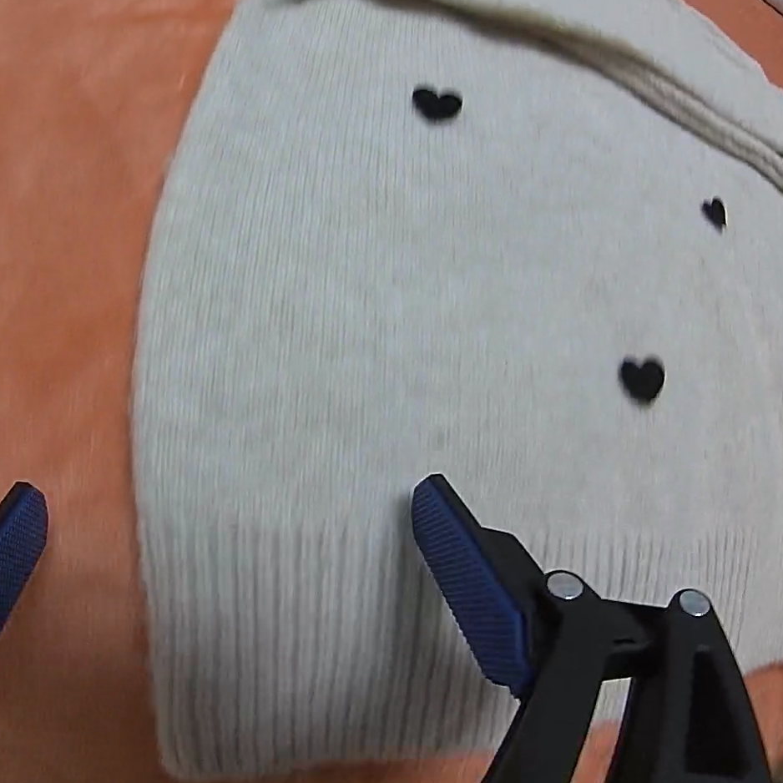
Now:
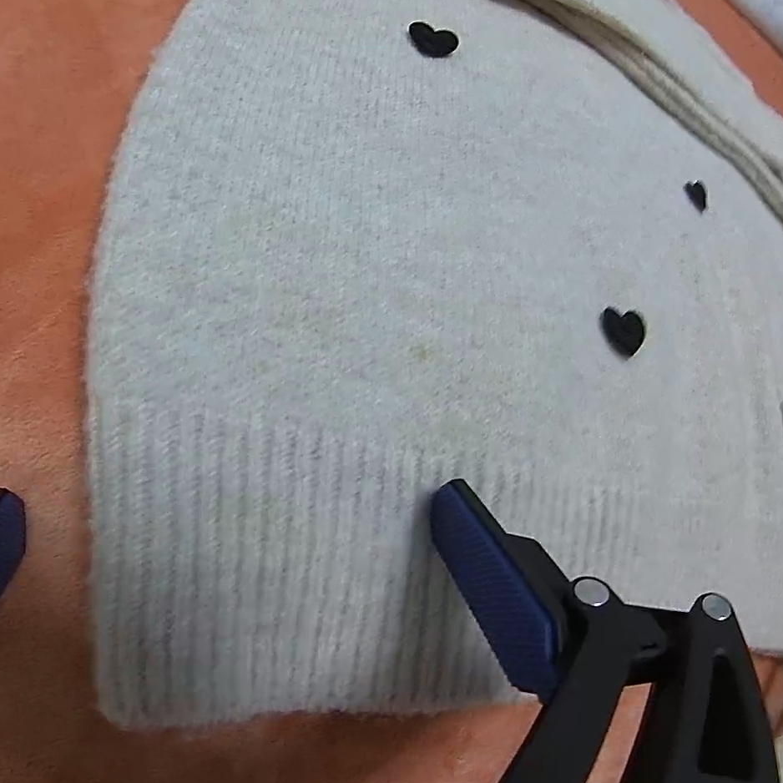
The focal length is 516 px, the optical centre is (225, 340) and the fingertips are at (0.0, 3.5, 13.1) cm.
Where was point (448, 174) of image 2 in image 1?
[460, 251]
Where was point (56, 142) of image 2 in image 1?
[85, 264]
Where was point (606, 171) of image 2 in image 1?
[619, 212]
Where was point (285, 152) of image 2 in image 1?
[300, 254]
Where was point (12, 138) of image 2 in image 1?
[43, 262]
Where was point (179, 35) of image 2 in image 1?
[189, 140]
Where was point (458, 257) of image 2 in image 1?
[473, 337]
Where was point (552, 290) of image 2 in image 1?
[566, 354]
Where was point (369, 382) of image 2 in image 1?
[389, 474]
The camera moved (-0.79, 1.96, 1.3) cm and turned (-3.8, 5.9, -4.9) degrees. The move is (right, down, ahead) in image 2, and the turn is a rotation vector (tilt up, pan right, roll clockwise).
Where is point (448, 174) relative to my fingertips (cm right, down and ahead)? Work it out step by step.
Same point in image 1: (460, 251)
Lens distortion: too large to triangulate
Estimated depth ~ 14.9 cm
Right of the camera ~ 7.2 cm
Down from the camera ~ -5.4 cm
Offset = (right, down, depth) - fingertips = (7.2, -5.4, 14.9) - (0.0, 3.5, 13.1) = (7.2, -8.9, 1.8) cm
Between the fingers? no
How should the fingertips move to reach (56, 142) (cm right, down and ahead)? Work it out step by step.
Same point in image 1: (85, 264)
Lens distortion: too large to triangulate
Estimated depth ~ 14.1 cm
Right of the camera ~ -5.1 cm
Down from the camera ~ -5.9 cm
Offset = (right, down, depth) - fingertips = (-5.1, -5.9, 14.1) - (0.0, 3.5, 13.1) = (-5.1, -9.4, 1.0) cm
Between the fingers? no
